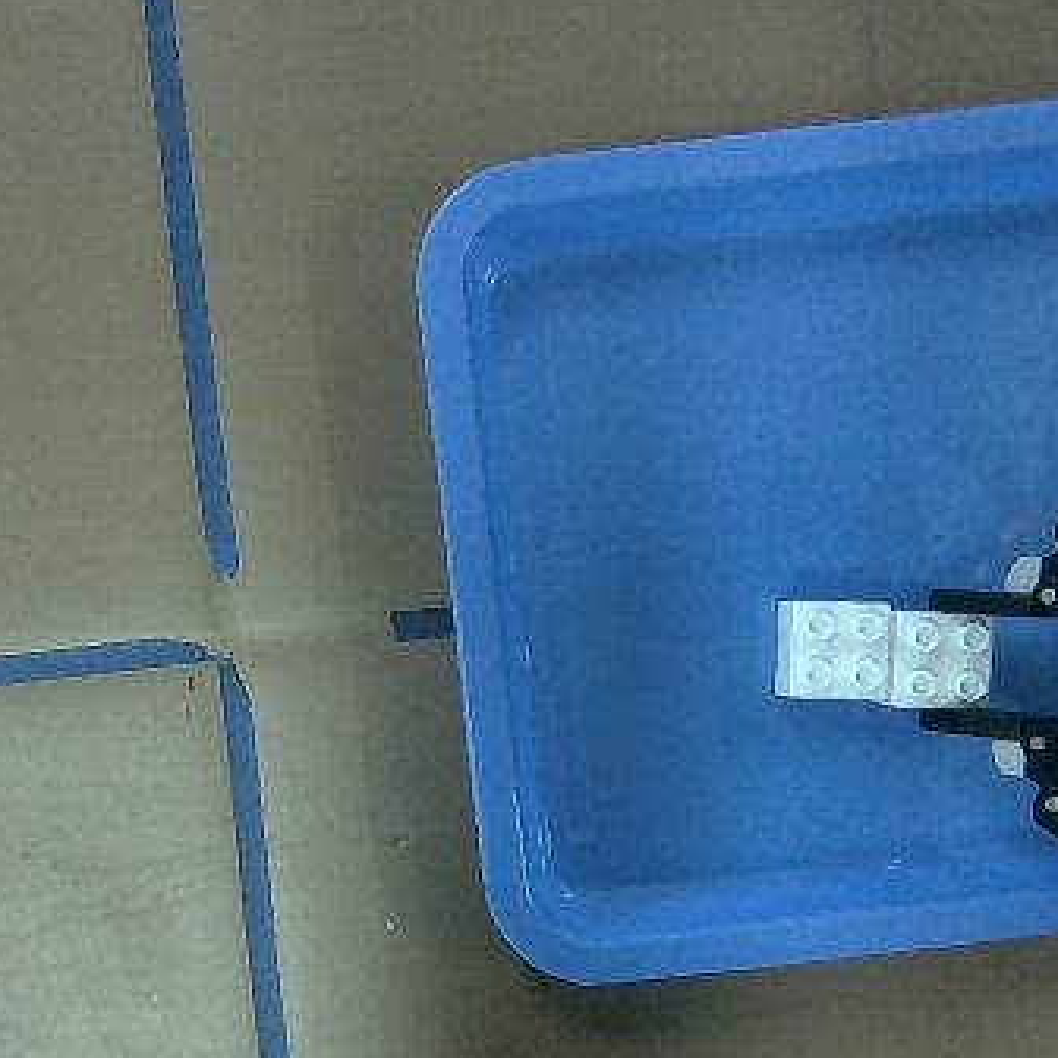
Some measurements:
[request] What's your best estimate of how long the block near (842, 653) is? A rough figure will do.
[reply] 0.07 m
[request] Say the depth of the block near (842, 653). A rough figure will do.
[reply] 0.48 m
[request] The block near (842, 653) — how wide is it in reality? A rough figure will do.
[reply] 0.03 m
